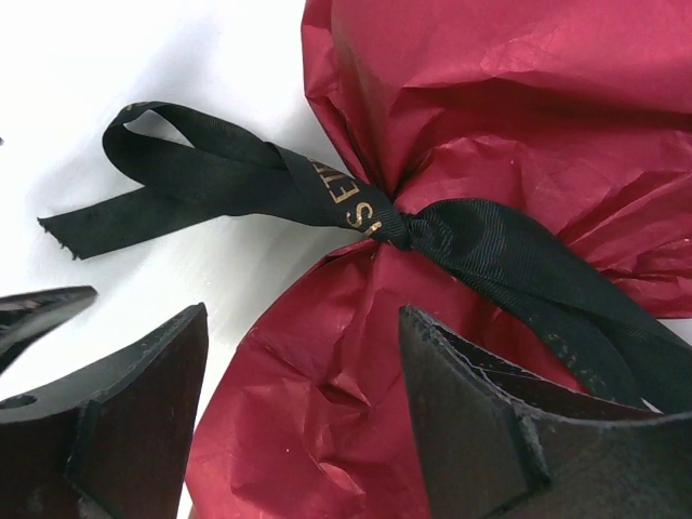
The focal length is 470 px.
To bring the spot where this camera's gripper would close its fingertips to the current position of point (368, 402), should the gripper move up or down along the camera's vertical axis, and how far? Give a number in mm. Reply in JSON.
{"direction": "down", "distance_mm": 31}

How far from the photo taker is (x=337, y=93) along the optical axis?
17.7 centimetres

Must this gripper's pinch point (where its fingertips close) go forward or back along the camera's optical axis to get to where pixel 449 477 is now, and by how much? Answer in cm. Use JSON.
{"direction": "back", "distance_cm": 5.1}

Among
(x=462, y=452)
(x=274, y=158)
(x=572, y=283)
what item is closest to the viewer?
(x=462, y=452)

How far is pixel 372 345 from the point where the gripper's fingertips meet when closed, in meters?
0.03

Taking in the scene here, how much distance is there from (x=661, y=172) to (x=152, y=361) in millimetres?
149

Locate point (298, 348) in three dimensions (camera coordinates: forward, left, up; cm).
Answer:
(17.2, 1.8, -3.3)

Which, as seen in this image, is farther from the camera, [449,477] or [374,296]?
[374,296]

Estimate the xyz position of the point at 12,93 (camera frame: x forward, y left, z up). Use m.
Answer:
(0.221, 0.168, 0.084)

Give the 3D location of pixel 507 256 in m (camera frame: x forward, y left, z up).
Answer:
(0.145, -0.048, 0.001)

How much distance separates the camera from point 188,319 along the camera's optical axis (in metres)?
0.12

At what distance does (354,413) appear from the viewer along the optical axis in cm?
16.0

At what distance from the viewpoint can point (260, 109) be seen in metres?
0.21

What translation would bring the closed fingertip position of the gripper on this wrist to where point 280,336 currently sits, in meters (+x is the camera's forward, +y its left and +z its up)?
(0.024, 0.010, -0.011)

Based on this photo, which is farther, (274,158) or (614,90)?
(274,158)

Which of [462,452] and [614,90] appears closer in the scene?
[462,452]

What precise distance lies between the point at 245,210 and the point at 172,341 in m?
0.10

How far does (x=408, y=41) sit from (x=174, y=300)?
0.14 metres

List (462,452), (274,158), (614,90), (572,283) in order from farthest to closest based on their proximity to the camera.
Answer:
1. (274,158)
2. (572,283)
3. (614,90)
4. (462,452)

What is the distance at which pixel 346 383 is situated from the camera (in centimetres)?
16.2

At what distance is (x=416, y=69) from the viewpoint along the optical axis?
0.14 meters

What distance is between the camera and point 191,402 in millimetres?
124

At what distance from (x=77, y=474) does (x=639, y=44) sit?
0.15 metres

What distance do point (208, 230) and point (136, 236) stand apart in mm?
35

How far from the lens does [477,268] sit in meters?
0.15

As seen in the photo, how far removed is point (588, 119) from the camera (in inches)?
5.56

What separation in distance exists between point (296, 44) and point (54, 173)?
0.433 feet
